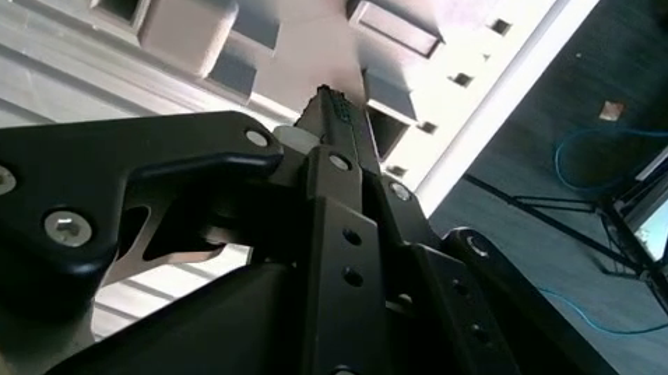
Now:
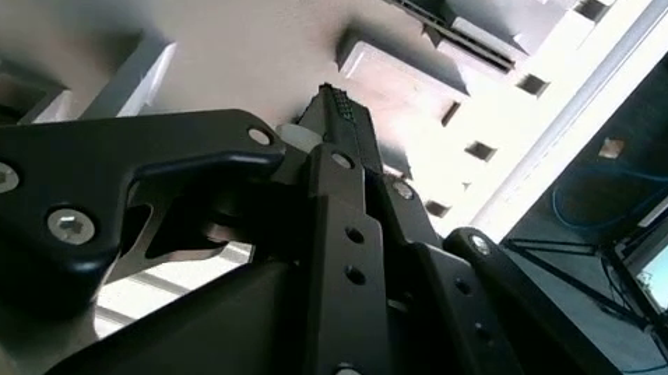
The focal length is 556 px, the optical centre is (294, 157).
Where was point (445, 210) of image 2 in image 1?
[469, 80]
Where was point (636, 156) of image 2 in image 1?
[634, 117]
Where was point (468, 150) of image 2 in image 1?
[487, 25]
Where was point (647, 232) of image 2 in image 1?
[644, 190]
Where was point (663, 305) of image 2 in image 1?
[659, 261]
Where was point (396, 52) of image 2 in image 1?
out of view
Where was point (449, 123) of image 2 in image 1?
out of view
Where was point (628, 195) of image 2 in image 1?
[627, 156]
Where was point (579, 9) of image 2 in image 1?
out of view
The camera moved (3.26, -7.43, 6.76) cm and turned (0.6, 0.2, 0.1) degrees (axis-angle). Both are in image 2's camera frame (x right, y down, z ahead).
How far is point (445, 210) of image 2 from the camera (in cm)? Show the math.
Match in image 1: (469, 80)
Lens distortion: small
Corrected for the turn = (469, 80) rotated by (-0.6, -0.2, -0.1) degrees = (466, 86)
Parallax in y = 86 - 210 = -124 px
Pixels from centre = 86 - 157 = -71 px
Depth = (focal length * move down - pixels from centre * move ahead) / parallax = (556 * (-7.43) - (-71) * 6.76) / (-124) = (-4131.08 - (-479.96)) / (-124) = -3651.12 / (-124) = 29.4 cm
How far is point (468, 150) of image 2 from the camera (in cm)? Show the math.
Match in image 1: (487, 25)
Lens distortion: small
Corrected for the turn = (487, 25) rotated by (-0.6, -0.2, -0.1) degrees = (484, 31)
Parallax in y = 31 - 150 = -119 px
Pixels from centre = 31 - 157 = -126 px
Depth = (focal length * move down - pixels from centre * move ahead) / parallax = (556 * (-7.43) - (-126) * 6.76) / (-119) = (-4131.08 - (-851.76)) / (-119) = -3279.32 / (-119) = 27.6 cm
